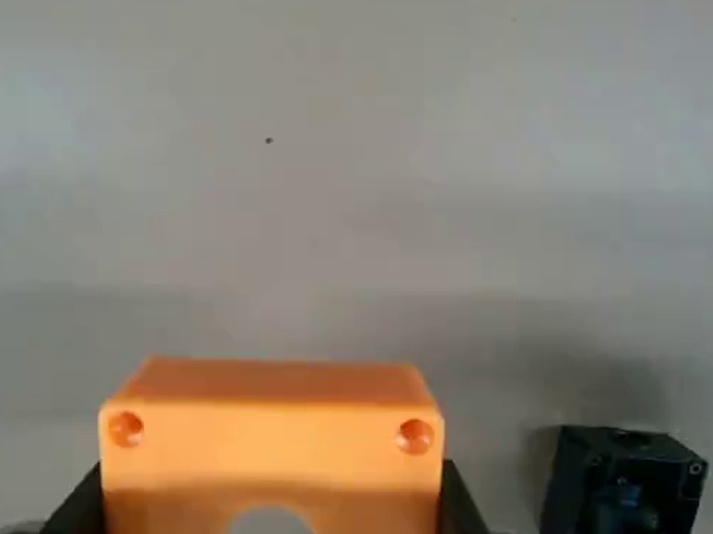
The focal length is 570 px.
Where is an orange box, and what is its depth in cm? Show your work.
Position in the image: (208, 441)
Endpoints: (105, 494), (437, 494)
Span in the image = 437 - 105 = 332 px
Physical span ≈ 7.4 cm
Depth = focal length · physical span / span in the image = 570 · 7.4 / 332 = 12.7 cm
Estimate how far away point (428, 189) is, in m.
0.309
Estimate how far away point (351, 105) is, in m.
0.299
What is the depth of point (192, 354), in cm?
32.5
